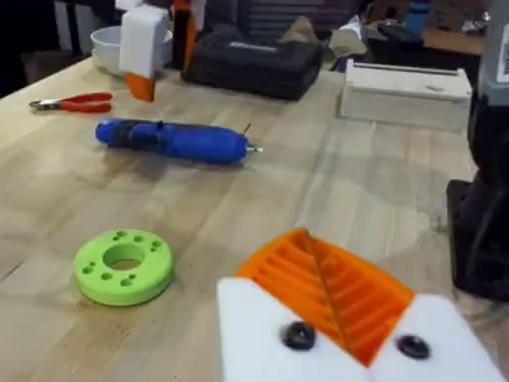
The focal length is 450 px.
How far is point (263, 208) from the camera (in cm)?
51.1
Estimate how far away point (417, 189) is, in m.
0.55
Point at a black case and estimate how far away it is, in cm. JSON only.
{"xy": [271, 71], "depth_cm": 75.9}
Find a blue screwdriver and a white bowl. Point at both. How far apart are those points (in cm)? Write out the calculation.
Blue screwdriver: at (203, 143), depth ~ 56.9 cm
White bowl: at (107, 36), depth ~ 85.9 cm
Gap in the image plane ~ 31.2 cm
Depth gap = 85.9 - 56.9 = 29.0 cm
Distance = sqrt(gap in the image plane**2 + depth gap**2) = sqrt(31.2**2 + 29.0**2) = 42.6 cm
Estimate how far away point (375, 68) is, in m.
0.77
